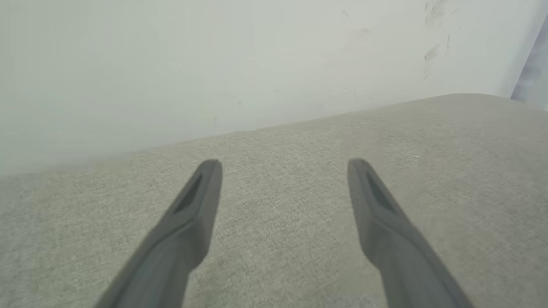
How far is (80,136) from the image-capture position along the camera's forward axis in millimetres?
386

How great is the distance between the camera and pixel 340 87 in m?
0.556

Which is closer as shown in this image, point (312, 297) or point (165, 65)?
point (312, 297)

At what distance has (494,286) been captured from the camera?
153 mm

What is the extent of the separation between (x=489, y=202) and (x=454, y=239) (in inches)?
2.35

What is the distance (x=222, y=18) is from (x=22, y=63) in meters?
0.216

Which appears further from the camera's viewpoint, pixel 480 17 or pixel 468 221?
pixel 480 17

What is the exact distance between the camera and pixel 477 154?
277 millimetres

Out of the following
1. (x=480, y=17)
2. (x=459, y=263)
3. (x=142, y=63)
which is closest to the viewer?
(x=459, y=263)

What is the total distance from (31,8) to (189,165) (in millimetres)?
235

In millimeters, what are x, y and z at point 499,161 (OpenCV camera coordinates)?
(199, 7, 268)

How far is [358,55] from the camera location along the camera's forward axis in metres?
0.544

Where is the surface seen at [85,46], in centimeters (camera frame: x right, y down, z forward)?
(-20.0, -11.4, 34.7)

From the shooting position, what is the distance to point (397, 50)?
0.584 m

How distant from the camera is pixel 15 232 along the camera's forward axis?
0.176 m

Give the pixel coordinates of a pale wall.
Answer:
[140, 40]

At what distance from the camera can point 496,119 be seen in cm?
36.5

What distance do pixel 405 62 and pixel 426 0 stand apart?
0.116 metres
